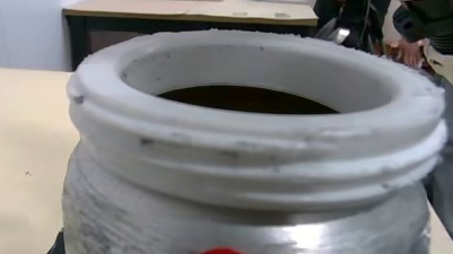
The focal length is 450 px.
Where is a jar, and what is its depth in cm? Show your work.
Pixel: (358, 230)
Edge pixels: (66, 246), (427, 246)
Span in pixels = 427 - 66 = 361 px
Actual span ≈ 4.9 cm
Depth = focal length * actual span / span in pixels = 450 * 4.9 / 361 = 6.1 cm
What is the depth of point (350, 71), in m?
0.065
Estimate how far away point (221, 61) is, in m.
0.070
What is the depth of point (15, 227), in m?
0.318
